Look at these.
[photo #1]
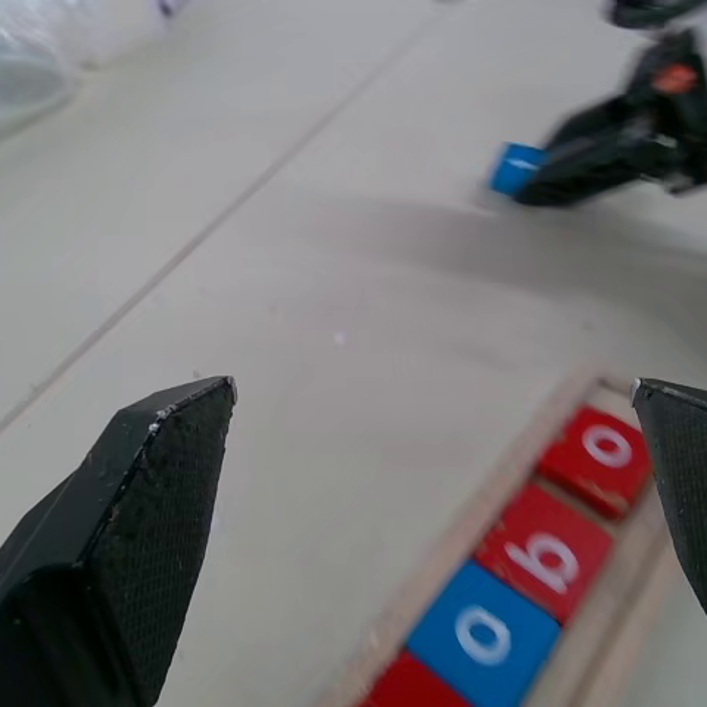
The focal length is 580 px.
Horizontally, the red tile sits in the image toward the right.
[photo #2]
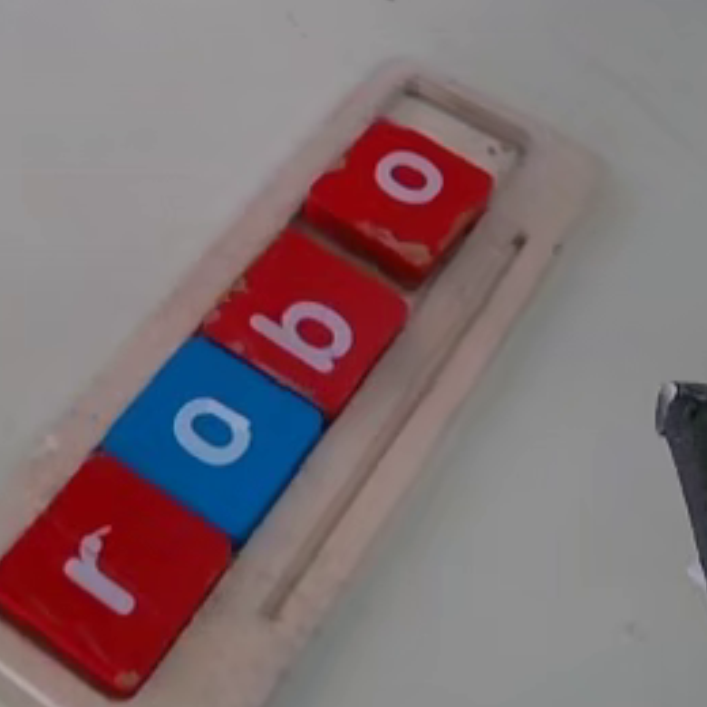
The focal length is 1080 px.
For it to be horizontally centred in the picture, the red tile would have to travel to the right.
